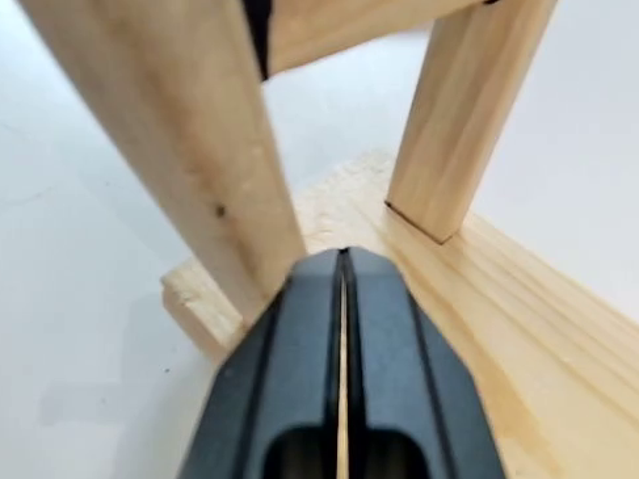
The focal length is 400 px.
- depth of the surface at x=54, y=138
Roughly is fine.
- 24 centimeters
- Give me the direct distance from the surface at x=428, y=293 to the surface at x=479, y=361. Roughly is fine.
- 3 centimeters
- Estimate the real-world distance between the surface at x=222, y=91 and the surface at x=54, y=138. Roughly is fine.
- 22 centimeters
- Tell me the distance from the viewpoint to the surface at x=428, y=293. Roughly is fine.
- 16 centimeters
